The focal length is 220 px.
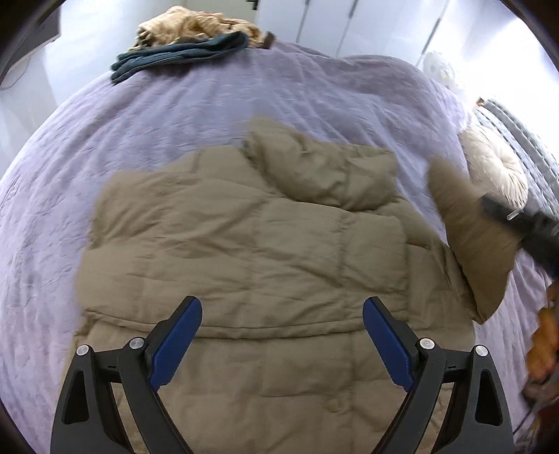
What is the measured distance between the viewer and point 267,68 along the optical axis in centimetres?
48.9

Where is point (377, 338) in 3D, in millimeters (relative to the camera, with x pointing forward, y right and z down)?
(86, 45, 47)

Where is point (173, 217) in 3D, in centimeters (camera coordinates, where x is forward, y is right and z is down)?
(19.7, -10.8, -2.1)

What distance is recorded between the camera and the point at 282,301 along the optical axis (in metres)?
0.20

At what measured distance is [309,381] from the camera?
165 millimetres

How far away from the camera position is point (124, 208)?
0.18 metres

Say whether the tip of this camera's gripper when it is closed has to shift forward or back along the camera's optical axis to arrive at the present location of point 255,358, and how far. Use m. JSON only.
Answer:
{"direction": "forward", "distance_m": 0.041}

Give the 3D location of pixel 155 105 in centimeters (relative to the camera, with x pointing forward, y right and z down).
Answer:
(34.5, -27.6, -28.9)

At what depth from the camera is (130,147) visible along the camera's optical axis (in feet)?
0.89

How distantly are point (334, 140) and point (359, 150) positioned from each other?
11.1cm

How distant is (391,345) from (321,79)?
2.341 feet

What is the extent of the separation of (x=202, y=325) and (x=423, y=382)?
17.0cm

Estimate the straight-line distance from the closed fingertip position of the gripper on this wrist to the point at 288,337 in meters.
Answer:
0.08

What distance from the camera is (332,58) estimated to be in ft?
1.74

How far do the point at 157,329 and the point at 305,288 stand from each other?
0.15m

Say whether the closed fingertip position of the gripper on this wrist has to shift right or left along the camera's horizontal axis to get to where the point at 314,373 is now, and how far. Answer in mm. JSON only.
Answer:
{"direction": "right", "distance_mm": 31}

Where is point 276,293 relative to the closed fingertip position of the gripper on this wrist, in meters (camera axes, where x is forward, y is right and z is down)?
(0.068, -0.004, 0.017)

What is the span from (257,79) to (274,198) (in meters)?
0.43

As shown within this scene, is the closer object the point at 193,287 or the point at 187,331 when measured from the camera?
the point at 187,331

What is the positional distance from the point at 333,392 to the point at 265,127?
1.070 feet

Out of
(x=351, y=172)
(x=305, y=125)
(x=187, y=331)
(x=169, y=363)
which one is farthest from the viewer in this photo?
(x=305, y=125)

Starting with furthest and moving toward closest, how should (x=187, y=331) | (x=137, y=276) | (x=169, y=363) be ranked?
1. (x=137, y=276)
2. (x=187, y=331)
3. (x=169, y=363)

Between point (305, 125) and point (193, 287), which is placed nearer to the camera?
point (193, 287)

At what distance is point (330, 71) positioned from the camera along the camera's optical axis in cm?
54.2

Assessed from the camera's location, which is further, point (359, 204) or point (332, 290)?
point (359, 204)

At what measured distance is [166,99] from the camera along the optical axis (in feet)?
1.19

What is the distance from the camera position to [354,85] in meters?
0.52
